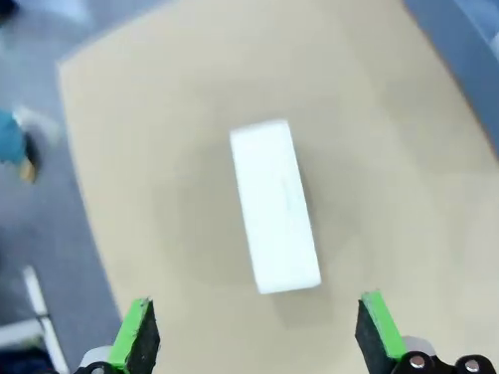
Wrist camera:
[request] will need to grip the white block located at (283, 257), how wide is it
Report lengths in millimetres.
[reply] Approx. 48 millimetres.
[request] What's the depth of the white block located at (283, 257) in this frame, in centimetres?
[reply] Approx. 26.4 centimetres.
